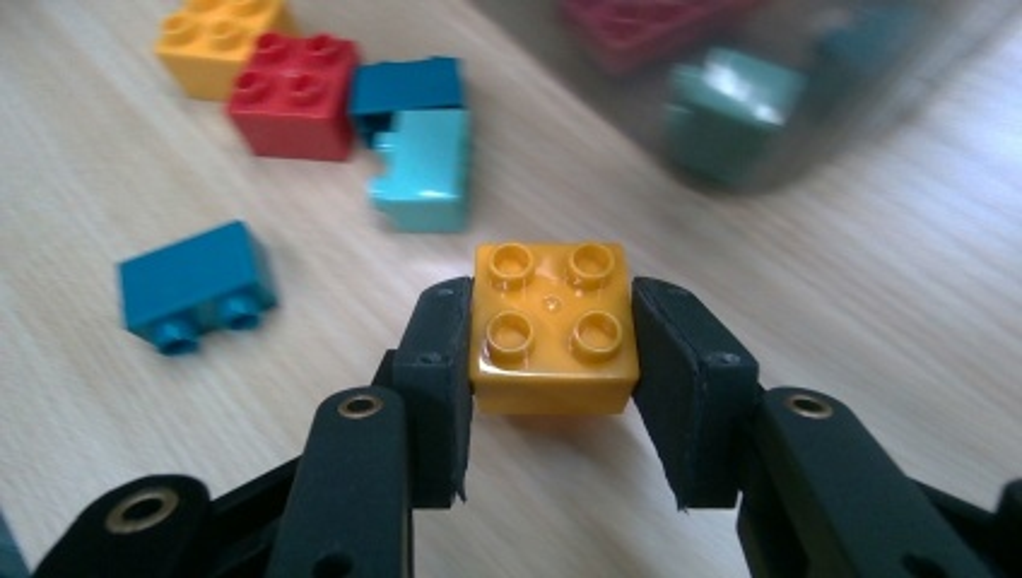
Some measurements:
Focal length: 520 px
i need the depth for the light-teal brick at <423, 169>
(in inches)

5.4in

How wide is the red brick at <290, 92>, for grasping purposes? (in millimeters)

31mm

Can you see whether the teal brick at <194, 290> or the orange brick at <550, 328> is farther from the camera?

The teal brick

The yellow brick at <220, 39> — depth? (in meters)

0.155m

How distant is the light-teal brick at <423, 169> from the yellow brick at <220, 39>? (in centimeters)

7.9cm

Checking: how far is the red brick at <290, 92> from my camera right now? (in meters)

0.142m

